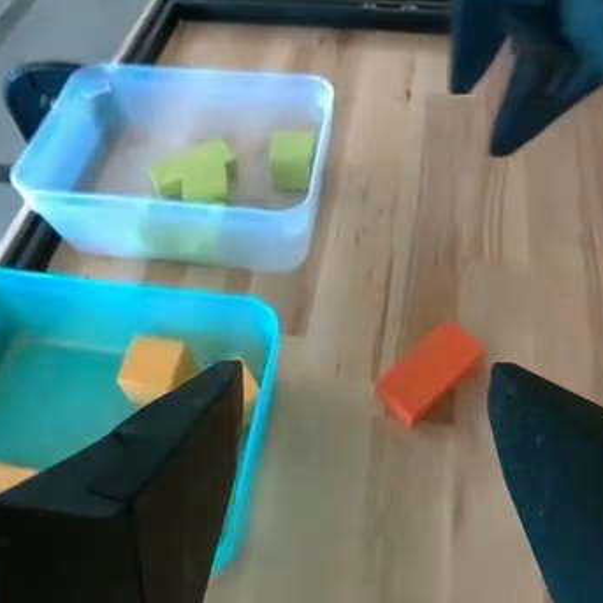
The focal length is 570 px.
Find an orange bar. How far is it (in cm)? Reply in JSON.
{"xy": [428, 373], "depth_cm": 31.5}
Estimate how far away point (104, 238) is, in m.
0.371
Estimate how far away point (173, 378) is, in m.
0.303
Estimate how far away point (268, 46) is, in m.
0.527
